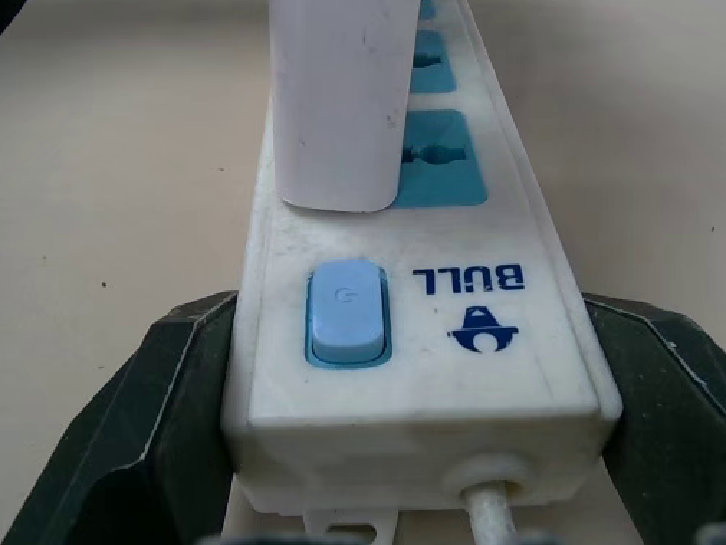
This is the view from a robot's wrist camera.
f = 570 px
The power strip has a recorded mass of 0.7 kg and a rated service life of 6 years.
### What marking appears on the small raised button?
The button bears a small, faint power-style symbol.

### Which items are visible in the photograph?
The photograph shows a power strip with a cable, a plain white object standing on it, two dark gripper fingers and a pale surface.

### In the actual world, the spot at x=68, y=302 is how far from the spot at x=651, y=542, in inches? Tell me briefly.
roughly 5.1 inches

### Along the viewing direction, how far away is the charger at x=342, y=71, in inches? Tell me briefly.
Close to 3.4 inches.

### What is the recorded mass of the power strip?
0.7 kg

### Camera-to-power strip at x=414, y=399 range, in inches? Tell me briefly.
About 3.0 inches.

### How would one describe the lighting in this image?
Dim and soft

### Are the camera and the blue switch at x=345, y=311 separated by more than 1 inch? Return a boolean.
True

